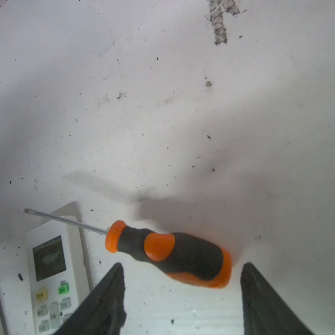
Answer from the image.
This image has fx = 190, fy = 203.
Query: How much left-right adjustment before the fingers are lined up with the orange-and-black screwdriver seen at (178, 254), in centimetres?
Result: left: 0.2 cm
